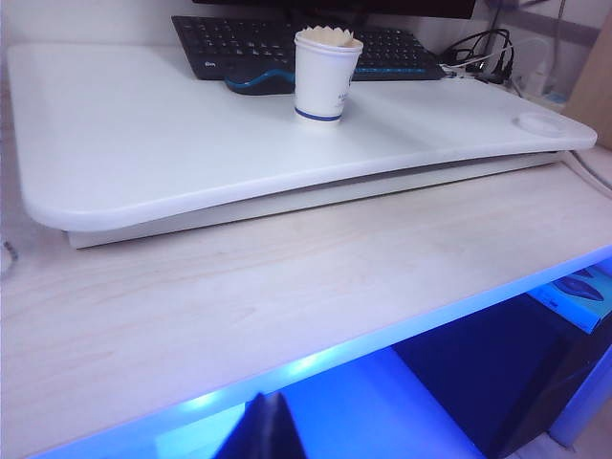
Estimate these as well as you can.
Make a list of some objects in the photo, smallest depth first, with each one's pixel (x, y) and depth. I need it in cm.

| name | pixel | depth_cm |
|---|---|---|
| white desk riser | [98, 339] | 28.2 |
| white desk riser | [111, 140] | 39.3 |
| white paper cup | [323, 73] | 46.1 |
| black computer mouse | [274, 81] | 56.9 |
| black keyboard | [214, 48] | 59.4 |
| blue box | [583, 297] | 86.9 |
| black computer case | [504, 372] | 96.9 |
| black cable | [551, 81] | 100.0 |

